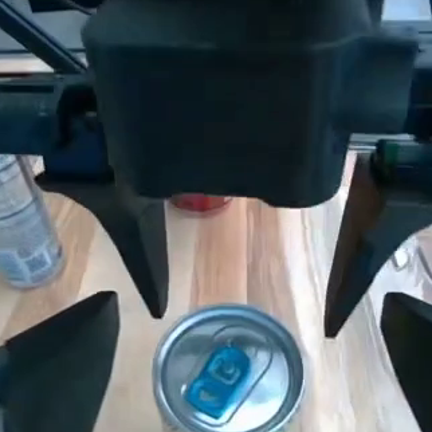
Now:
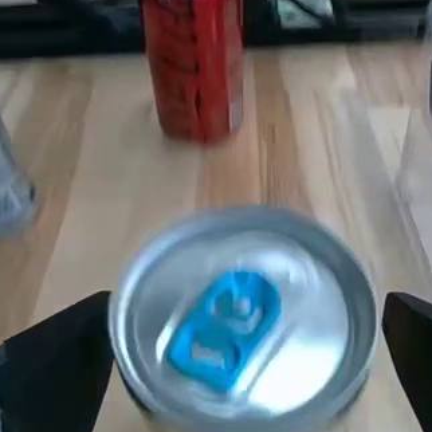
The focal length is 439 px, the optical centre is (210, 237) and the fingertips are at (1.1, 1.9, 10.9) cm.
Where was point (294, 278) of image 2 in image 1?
[260, 354]
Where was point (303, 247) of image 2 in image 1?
[273, 337]
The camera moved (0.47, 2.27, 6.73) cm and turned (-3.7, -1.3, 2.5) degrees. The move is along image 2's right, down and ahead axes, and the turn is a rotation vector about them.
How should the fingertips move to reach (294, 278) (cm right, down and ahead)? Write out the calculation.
Match in image 1: (260, 354)
Lens distortion: small
Corrected for the turn = (260, 354) rotated by (3.7, 1.3, -2.5) degrees = (274, 322)
Disparity in y = 322 - 278 = 44 px
Pixels from centre = 322 - 237 = 85 px
Depth = (focal length * move down - pixels from centre * move ahead) / disparity = (439 * 2.27 - 85 * 6.73) / 44 = (996.53 - 572.05) / 44 = 424.48 / 44 = 9.6 cm
Right of the camera = (x - centre x) * depth / focal length = (294 - 210) * 9.6 / 439 = 1.8 cm
Down from the camera = (y - centre y) * depth / focal length = (278 - 237) * 9.6 / 439 = 0.9 cm
Offset = (right, down, depth) - fingertips = (1.8, 0.9, 9.6) - (1.1, 1.9, 10.9) = (0.7, -1.0, -1.3) cm
Is that point where the fingertips would close? maybe
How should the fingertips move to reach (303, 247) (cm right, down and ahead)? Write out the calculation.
Match in image 1: (273, 337)
Lens distortion: small
Corrected for the turn = (273, 337) rotated by (3.7, 1.3, -2.5) degrees = (286, 305)
Disparity in y = 305 - 247 = 58 px
Pixels from centre = 305 - 237 = 68 px
Depth = (focal length * move down - pixels from centre * move ahead) / disparity = (439 * 2.27 - 68 * 6.73) / 58 = (996.53 - 457.64) / 58 = 538.89 / 58 = 9.3 cm
Right of the camera = (x - centre x) * depth / focal length = (303 - 210) * 9.3 / 439 = 2.0 cm
Down from the camera = (y - centre y) * depth / focal length = (247 - 237) * 9.3 / 439 = 0.2 cm
Offset = (right, down, depth) - fingertips = (2.0, 0.2, 9.3) - (1.1, 1.9, 10.9) = (0.9, -1.7, -1.6) cm
Is that point where the fingertips would close? no
